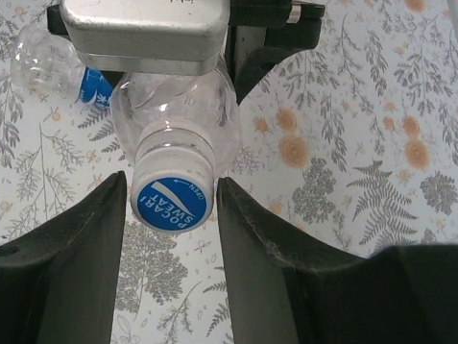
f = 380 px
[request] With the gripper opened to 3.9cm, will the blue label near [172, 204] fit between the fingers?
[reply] Yes
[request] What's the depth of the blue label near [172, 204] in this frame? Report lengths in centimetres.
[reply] 13.2cm
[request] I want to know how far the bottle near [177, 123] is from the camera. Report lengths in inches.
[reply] 5.8in
